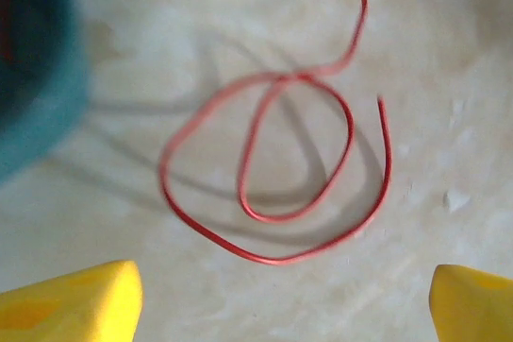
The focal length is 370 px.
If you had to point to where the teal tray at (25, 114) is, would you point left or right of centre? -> left
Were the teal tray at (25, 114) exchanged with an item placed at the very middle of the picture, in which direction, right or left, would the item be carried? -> left
